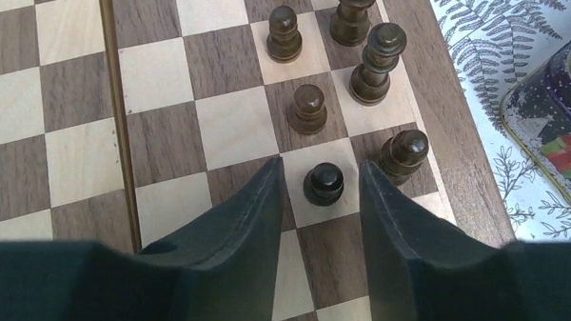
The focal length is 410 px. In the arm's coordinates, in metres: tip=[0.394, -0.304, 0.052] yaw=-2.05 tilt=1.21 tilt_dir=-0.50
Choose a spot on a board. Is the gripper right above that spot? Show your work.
Board: at (23, 149)
Where the gripper would land: (323, 169)
Error right in the picture ≈ -0.120 m
Error up in the picture ≈ 0.009 m
Picture right, in the arm's axes = (cos(yaw), sin(yaw)) = (cos(-2.05), sin(-2.05)) = (-0.461, -0.887)
Picture up, in the arm's axes = (-sin(yaw), cos(yaw)) = (0.887, -0.461)
Move = error right × picture right + error up × picture up = -0.120 × (-0.461, -0.887) + 0.009 × (0.887, -0.461) = (0.063, 0.102) m
Target = tip + move = (0.394, -0.304) + (0.063, 0.102) = (0.457, -0.202) m
Distance to move = √(0.063² + 0.102²) = 0.120 m
Lined up (within 0.02 m)? 0.120 ≥ 0.02, so no
